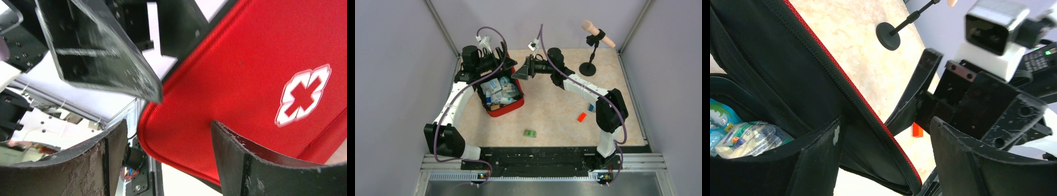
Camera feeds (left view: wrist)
If I wanted my jaws lined up with the white cross emblem at (303,96), how far would I slide sideways? Use centimetres. Format: JSON Positive means left.
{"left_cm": -12.2}

How far ahead along the tool axis is the white cross emblem at (303,96) from the TCP? Use centimetres. Format: JSON
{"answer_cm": 2.4}

